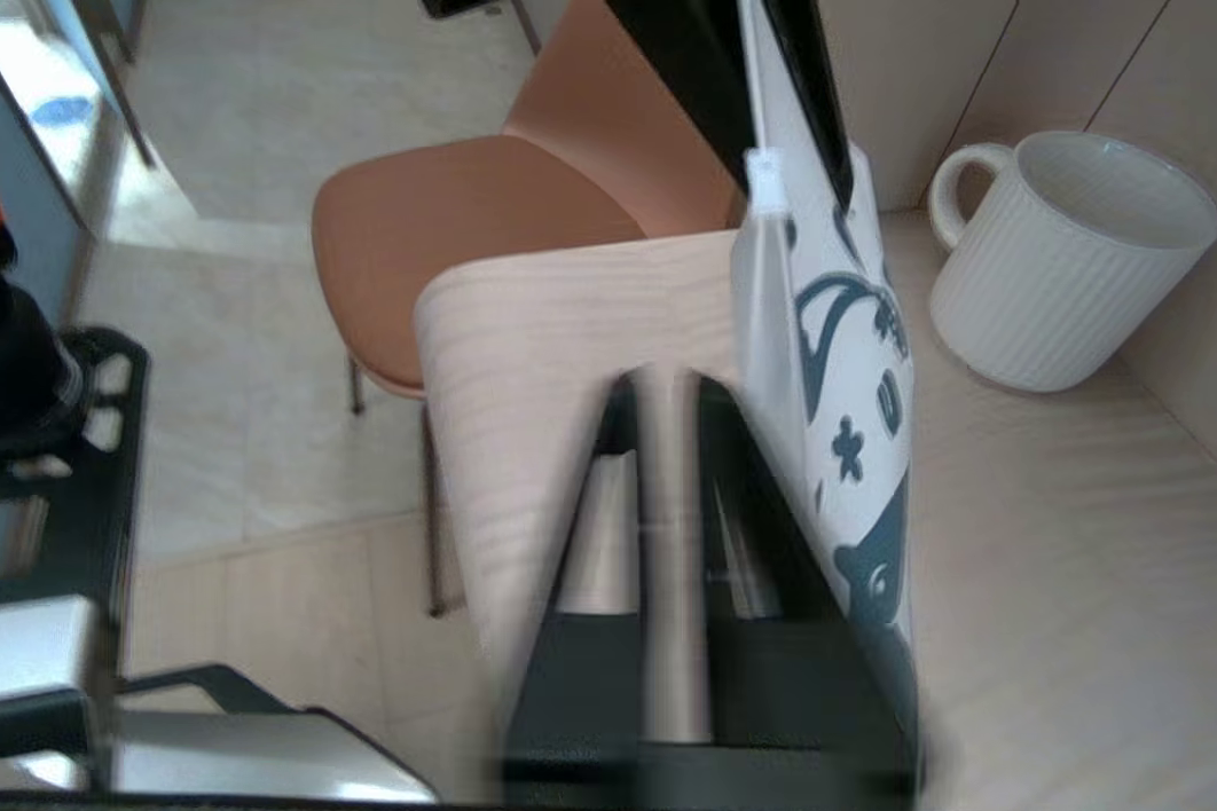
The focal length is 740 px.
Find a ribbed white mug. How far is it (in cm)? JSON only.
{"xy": [1045, 233], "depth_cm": 31.2}
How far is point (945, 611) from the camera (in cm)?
28.8
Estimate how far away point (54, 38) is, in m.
1.85
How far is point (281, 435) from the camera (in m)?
1.24
